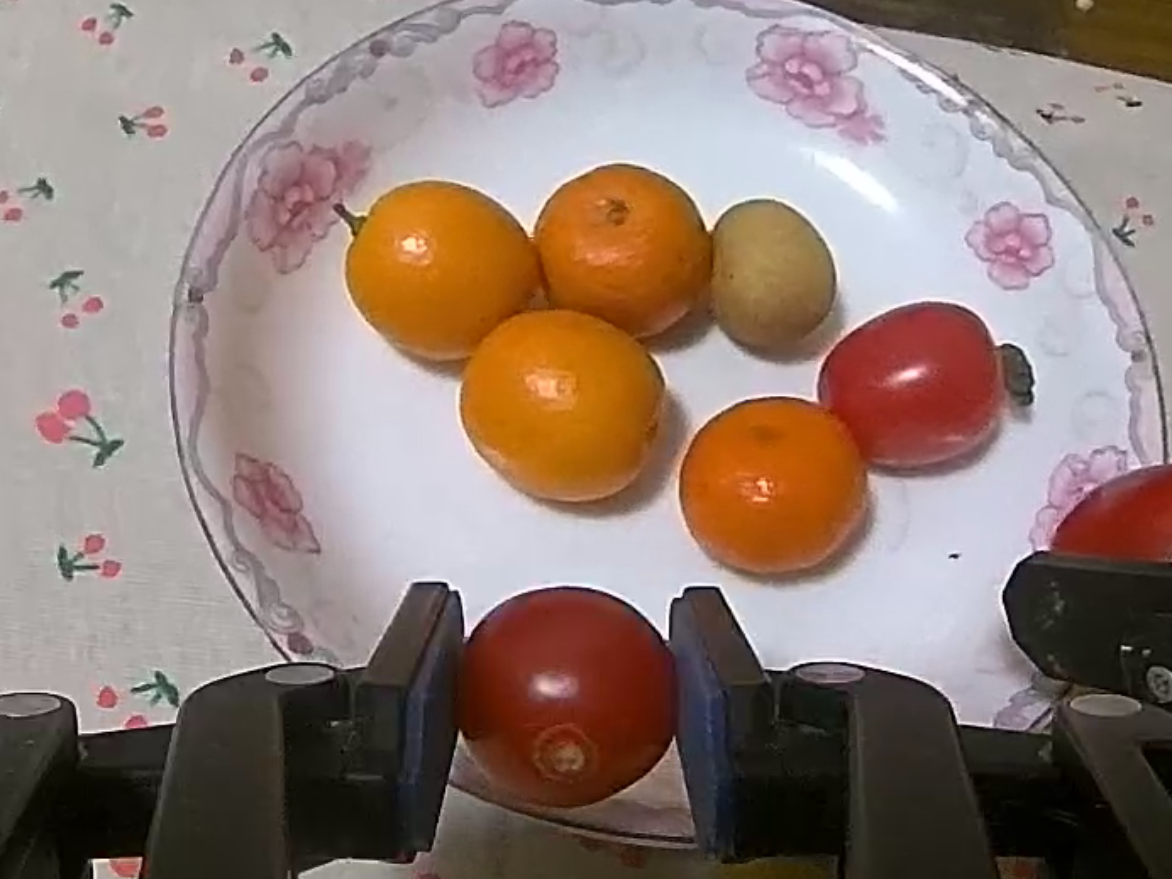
Which image direction, left or right, takes a centred tool away from the white floral plate seen at (923, 134)?

Left

After the wrist spins the camera half a turn around its viewing axis, where would the small tan fruit seen at (769, 273) be relative to the red tomato seen at (566, 691): left or right?

Left

If pixels are streamed from the bottom row upward, does the small tan fruit seen at (769, 273) arrive before the red tomato seen at (566, 691)?

No

Treated as a south-up map, would the small tan fruit seen at (769, 273) lie to the north of the red tomato seen at (566, 691)?

No

If a tape measure were stretched from the red tomato seen at (566, 691) to the small tan fruit seen at (769, 273), which way would it unroll in the image, left or right?

Right

